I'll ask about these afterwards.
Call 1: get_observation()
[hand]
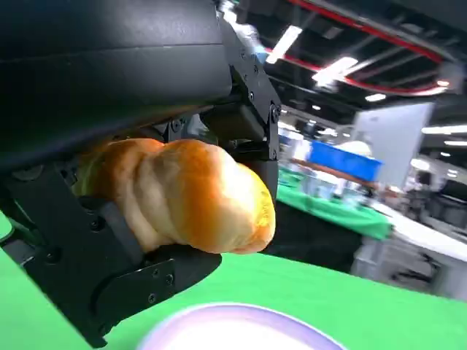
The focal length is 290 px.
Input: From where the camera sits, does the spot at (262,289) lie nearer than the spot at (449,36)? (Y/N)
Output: Y
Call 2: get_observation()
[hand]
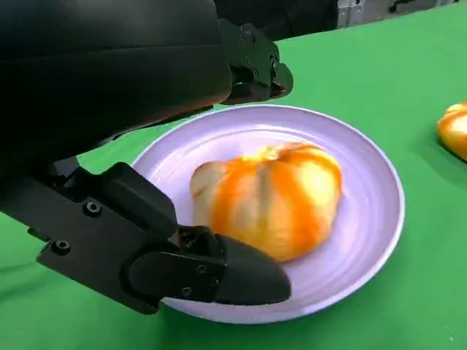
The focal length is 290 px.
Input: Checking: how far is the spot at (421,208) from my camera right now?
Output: 8.0 inches
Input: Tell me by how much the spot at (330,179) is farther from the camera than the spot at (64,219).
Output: 4.0 inches
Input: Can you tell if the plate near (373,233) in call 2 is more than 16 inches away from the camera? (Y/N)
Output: N
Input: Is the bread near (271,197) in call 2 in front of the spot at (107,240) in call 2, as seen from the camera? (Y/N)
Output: N
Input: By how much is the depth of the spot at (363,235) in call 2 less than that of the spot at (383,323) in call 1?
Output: 8.2 inches
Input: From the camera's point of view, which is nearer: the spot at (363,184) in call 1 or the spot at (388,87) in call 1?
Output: The spot at (363,184) in call 1
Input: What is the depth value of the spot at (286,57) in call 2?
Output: 17.0 inches
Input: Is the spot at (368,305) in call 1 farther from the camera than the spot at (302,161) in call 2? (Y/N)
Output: Y
